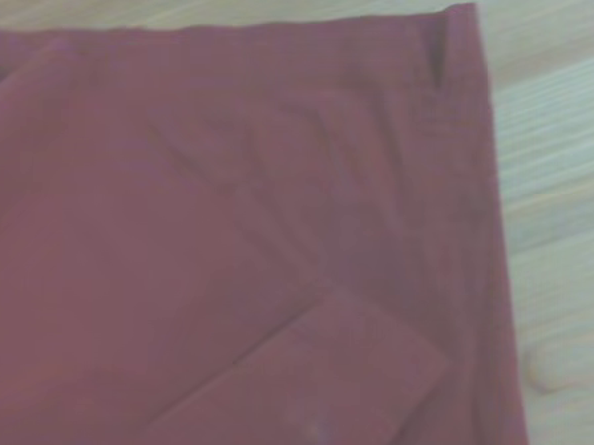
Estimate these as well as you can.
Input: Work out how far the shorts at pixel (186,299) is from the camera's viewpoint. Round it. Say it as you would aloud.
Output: twenty-five centimetres
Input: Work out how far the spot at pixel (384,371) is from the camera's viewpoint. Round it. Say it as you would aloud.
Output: twenty-three centimetres
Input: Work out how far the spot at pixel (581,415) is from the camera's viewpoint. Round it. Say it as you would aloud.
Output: twenty-six centimetres
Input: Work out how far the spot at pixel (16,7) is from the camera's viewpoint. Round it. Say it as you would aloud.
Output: thirty-seven centimetres
